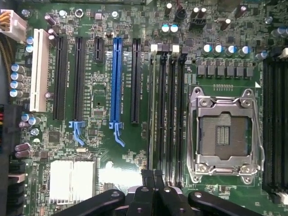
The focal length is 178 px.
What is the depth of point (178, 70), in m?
0.19
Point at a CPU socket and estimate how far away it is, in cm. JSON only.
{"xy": [222, 135], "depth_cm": 18.9}
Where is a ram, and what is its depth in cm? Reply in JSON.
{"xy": [151, 108], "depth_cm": 19.1}
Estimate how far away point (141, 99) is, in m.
0.19
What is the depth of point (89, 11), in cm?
19.6
